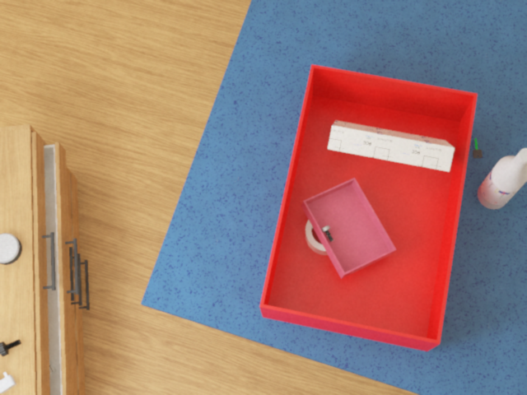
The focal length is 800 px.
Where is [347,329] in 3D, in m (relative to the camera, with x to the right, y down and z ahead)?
(0.193, 0.302, 1.826)

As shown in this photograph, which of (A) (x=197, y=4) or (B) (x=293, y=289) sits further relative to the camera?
(A) (x=197, y=4)

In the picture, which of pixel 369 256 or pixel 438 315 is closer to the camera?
pixel 438 315

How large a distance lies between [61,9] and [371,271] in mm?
1727

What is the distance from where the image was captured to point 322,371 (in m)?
2.61

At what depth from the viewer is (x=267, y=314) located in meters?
1.88

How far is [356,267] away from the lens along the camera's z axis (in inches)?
73.52

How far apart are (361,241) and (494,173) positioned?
0.35m

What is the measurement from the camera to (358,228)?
1.94 meters

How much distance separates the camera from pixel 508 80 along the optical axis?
2085mm

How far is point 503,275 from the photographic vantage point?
1.94 metres

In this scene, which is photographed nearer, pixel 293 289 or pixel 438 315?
pixel 438 315

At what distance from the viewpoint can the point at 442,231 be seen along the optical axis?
6.483 feet

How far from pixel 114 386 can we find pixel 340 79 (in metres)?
1.31

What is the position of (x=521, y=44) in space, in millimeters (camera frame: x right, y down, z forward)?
(682, -403, 2112)

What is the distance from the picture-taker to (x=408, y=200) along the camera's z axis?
200.2 cm

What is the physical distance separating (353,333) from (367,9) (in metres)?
0.88
